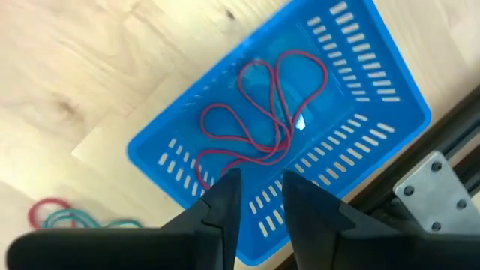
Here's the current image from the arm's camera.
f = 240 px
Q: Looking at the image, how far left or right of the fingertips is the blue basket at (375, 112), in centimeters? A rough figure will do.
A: Just about 9 cm to the right.
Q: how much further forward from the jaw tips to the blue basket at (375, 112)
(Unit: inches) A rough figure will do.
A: Around 3 in forward.
